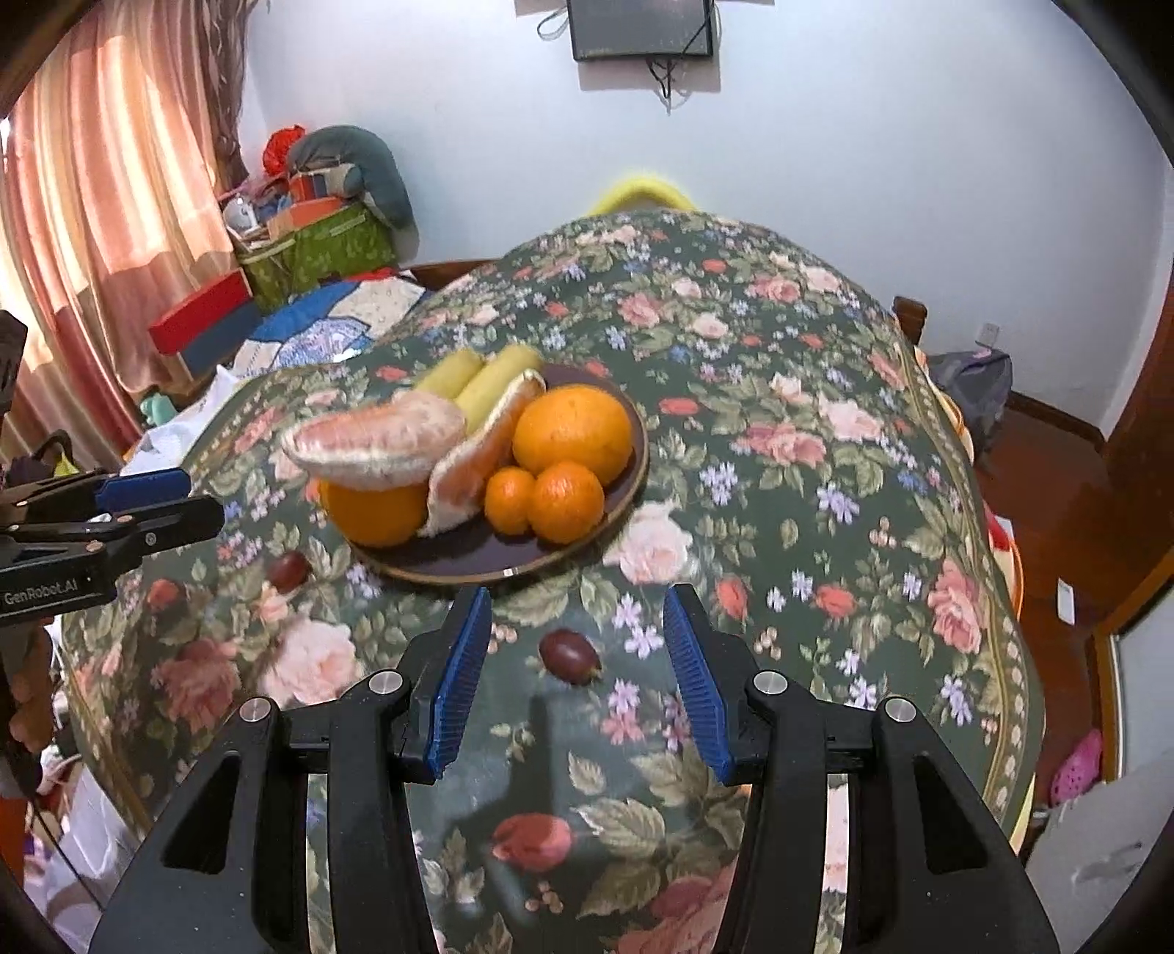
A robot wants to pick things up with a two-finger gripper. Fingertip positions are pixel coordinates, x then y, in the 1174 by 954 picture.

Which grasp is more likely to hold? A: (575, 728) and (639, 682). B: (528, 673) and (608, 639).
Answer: B

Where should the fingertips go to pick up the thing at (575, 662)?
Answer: [[531, 691], [605, 630]]

